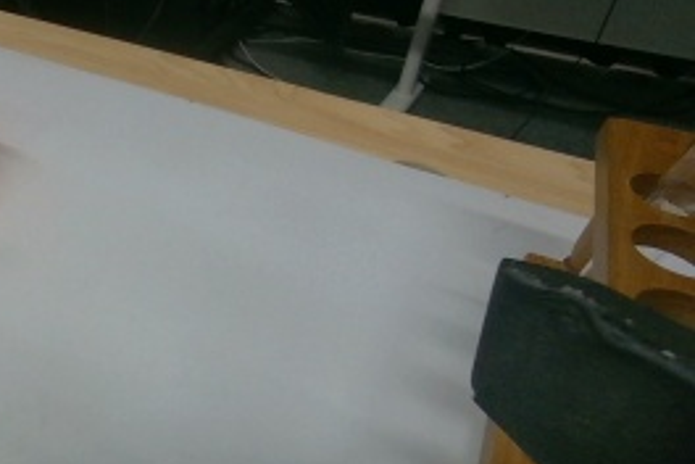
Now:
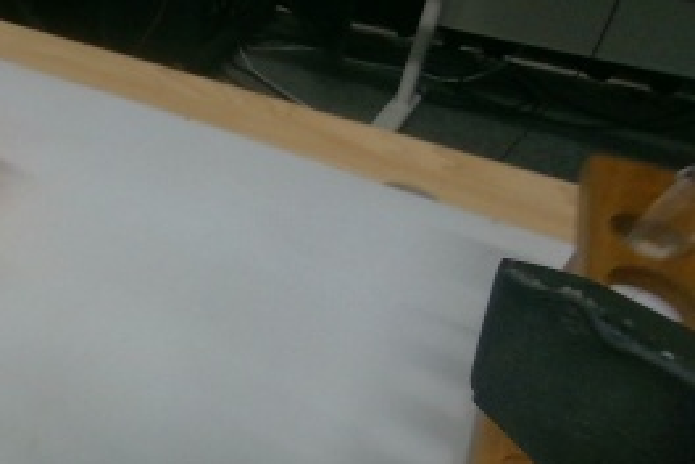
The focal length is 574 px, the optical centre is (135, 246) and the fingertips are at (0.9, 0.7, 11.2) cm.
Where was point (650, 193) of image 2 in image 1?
[671, 154]
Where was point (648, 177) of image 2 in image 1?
[669, 138]
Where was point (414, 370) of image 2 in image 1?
[426, 350]
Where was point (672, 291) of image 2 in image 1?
out of view
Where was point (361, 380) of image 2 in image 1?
[374, 360]
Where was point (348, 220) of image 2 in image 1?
[358, 197]
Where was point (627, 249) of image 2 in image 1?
[650, 208]
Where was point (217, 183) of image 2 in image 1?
[223, 163]
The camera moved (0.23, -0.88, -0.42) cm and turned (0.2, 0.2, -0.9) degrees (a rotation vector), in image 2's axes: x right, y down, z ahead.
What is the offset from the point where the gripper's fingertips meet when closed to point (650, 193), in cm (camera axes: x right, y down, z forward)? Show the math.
In image 1: (671, 154)
Lens distortion: small
Without the rotation = (671, 154) rotated by (-0.2, -0.2, 0.9) degrees = (668, 165)
Shift in y = 165 - 193 = -28 px
Pixels from centre = 165 - 246 = -81 px
Depth = (focal length * move down - pixels from centre * move ahead) / shift = (574 * (-0.88) - (-81) * (-0.42)) / (-28) = (-505.12 - 34.02) / (-28) = -539.14 / (-28) = 19.3 cm
Right of the camera: about 17.5 cm
Down from the camera: about -1.8 cm
Offset = (right, down, depth) - fingertips = (17.5, -1.8, 19.3) - (0.9, 0.7, 11.2) = (16.6, -2.5, 8.1) cm
Would closing now pinch that exact spot? no
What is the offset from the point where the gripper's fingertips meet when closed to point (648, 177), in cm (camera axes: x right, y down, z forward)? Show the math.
In image 1: (669, 138)
Lens distortion: small
Without the rotation = (669, 138) rotated by (-0.2, -0.2, 0.9) degrees = (667, 149)
Shift in y = 149 - 177 = -28 px
Pixels from centre = 149 - 246 = -97 px
Depth = (focal length * move down - pixels from centre * move ahead) / shift = (574 * (-0.88) - (-97) * (-0.42)) / (-28) = (-505.12 - 40.74) / (-28) = -545.86 / (-28) = 19.5 cm
Right of the camera: about 17.6 cm
Down from the camera: about -2.4 cm
Offset = (right, down, depth) - fingertips = (17.6, -2.4, 19.5) - (0.9, 0.7, 11.2) = (16.7, -3.1, 8.3) cm
Would closing now pinch that exact spot? no
